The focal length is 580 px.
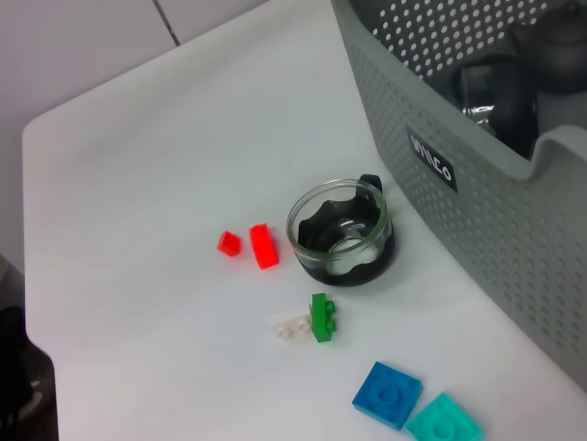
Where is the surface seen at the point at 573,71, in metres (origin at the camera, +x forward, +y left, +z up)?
(0.467, -0.222, 0.118)

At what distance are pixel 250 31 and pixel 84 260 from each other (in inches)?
14.79

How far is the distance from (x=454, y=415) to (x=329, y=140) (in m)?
0.295

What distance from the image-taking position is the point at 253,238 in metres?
0.474

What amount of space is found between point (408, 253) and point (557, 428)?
15.5 cm

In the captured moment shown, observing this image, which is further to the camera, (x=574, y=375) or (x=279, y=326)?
(x=279, y=326)

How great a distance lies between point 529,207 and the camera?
26.3cm

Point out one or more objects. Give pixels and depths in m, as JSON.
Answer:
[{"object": "dark teapot", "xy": [563, 44], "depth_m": 0.465}, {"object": "teacup", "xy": [342, 233], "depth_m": 0.458}, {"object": "storage bin", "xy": [485, 180], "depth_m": 0.287}]

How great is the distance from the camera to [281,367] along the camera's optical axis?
1.329 ft

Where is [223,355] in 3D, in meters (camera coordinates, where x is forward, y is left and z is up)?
(0.429, 0.051, -0.099)

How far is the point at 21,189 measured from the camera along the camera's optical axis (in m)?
0.849

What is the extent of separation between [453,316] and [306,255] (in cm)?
10.6

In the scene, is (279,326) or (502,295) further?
(279,326)

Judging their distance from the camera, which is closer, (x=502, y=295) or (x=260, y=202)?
(x=502, y=295)

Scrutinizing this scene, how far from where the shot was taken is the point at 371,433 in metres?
0.352

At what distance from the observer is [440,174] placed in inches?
13.59

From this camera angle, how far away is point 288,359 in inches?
16.04

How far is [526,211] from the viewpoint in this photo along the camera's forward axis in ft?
0.876
